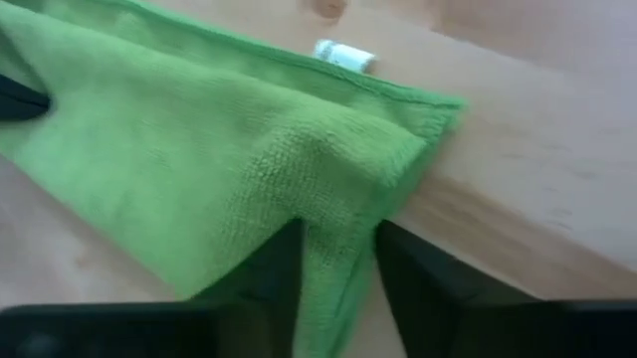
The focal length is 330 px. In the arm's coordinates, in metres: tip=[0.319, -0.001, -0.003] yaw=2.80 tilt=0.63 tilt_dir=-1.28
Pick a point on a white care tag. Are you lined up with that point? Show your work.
White care tag: at (334, 53)
Where the gripper would land if lowered straight down: (348, 234)
Error right in the picture ≈ -0.006 m
Error up in the picture ≈ 0.067 m
Picture right, in the arm's axes = (cos(yaw), sin(yaw)) = (cos(2.80), sin(2.80)) = (-0.942, 0.335)
Picture up, in the arm's axes = (-sin(yaw), cos(yaw)) = (-0.335, -0.942)
Move = error right × picture right + error up × picture up = -0.006 × (-0.942, 0.335) + 0.067 × (-0.335, -0.942) = (-0.017, -0.065) m
New position = tip + move = (0.319, -0.001) + (-0.017, -0.065) = (0.302, -0.066) m
Length of the move = √((-0.017)² + (-0.065)²) = 0.067 m
Lined up (within 0.02 m)? 0.067 ≥ 0.02, so no
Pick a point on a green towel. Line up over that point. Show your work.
Green towel: at (211, 137)
Where the gripper would land if lowered straight down: (348, 234)
Error right in the picture ≈ -0.055 m
Error up in the picture ≈ 0.037 m
Picture right, in the arm's axes = (cos(yaw), sin(yaw)) = (cos(2.80), sin(2.80)) = (-0.942, 0.335)
Picture up, in the arm's axes = (-sin(yaw), cos(yaw)) = (-0.335, -0.942)
Move = error right × picture right + error up × picture up = -0.055 × (-0.942, 0.335) + 0.037 × (-0.335, -0.942) = (0.039, -0.053) m
New position = tip + move = (0.319, -0.001) + (0.039, -0.053) = (0.358, -0.054) m
Length of the move = √(0.039² + (-0.053)²) = 0.066 m
Already lined up (within 0.02 m)? 0.066 ≥ 0.02, so no
